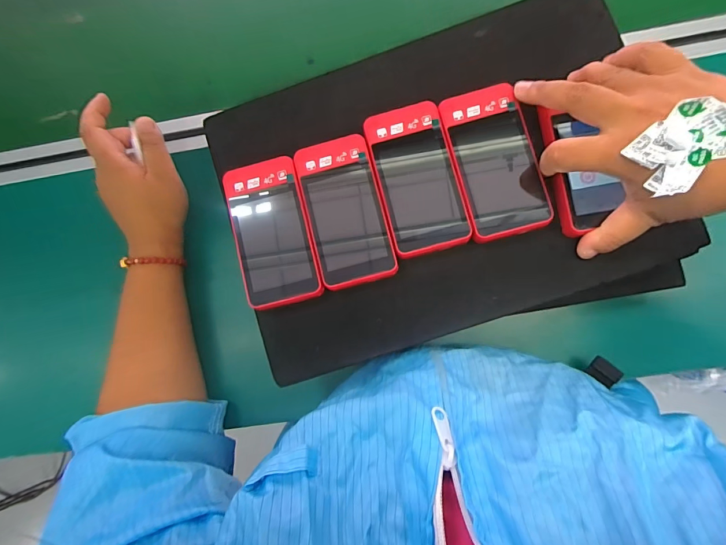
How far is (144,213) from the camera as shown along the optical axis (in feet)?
1.095

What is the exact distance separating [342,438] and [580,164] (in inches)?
9.37

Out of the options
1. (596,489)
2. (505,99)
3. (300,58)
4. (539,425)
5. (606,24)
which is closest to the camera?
(596,489)

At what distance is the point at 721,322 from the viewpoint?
390mm

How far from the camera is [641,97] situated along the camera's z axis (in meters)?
0.232

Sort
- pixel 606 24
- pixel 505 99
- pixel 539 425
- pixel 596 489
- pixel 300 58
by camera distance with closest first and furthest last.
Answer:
pixel 596 489 < pixel 539 425 < pixel 505 99 < pixel 606 24 < pixel 300 58

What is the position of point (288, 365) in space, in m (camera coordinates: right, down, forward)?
(-0.062, 0.077, 0.301)

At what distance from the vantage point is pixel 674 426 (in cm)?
20.2

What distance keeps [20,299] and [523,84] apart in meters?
0.550

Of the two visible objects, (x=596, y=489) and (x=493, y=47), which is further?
(x=493, y=47)

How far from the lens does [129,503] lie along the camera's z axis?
0.838 feet

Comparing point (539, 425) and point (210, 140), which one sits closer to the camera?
point (539, 425)

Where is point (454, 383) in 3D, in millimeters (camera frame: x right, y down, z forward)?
(64, 78, 255)

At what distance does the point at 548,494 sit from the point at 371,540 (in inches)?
3.80

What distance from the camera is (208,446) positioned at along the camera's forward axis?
322 millimetres

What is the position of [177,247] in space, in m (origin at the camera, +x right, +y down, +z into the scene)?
(-0.185, -0.025, 0.363)

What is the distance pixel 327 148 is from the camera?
0.983 feet

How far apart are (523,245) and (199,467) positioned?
31.2cm

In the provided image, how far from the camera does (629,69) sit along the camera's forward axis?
0.825ft

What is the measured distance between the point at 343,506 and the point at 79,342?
2.069ft

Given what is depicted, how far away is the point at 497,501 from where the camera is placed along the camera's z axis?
0.194 m

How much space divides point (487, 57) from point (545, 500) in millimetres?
338

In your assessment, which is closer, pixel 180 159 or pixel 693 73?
pixel 693 73
